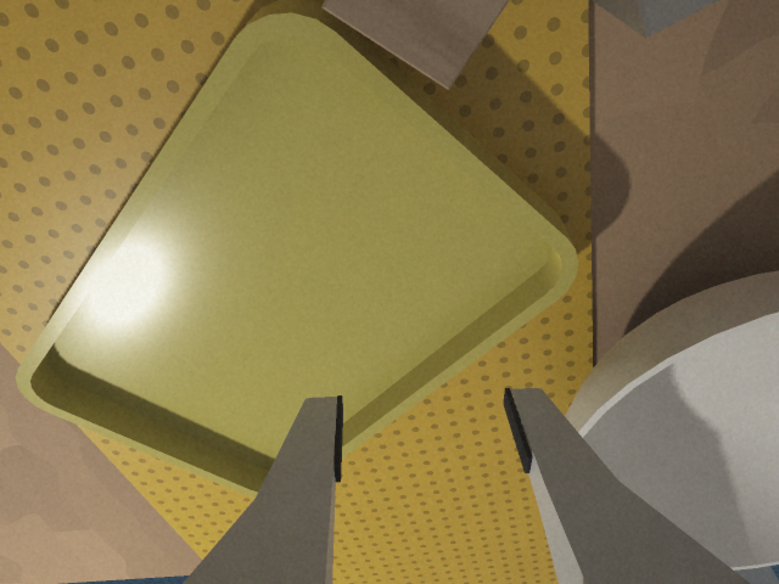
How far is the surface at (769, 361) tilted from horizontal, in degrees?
0
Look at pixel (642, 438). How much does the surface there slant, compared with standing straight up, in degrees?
55
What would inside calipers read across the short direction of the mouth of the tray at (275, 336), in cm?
11.9
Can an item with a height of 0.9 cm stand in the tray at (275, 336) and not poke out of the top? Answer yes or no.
yes
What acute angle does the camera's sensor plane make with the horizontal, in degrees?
38
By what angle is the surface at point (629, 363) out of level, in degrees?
75
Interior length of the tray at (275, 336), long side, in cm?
18.1
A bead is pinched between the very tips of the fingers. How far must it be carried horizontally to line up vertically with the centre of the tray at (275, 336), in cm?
6.6
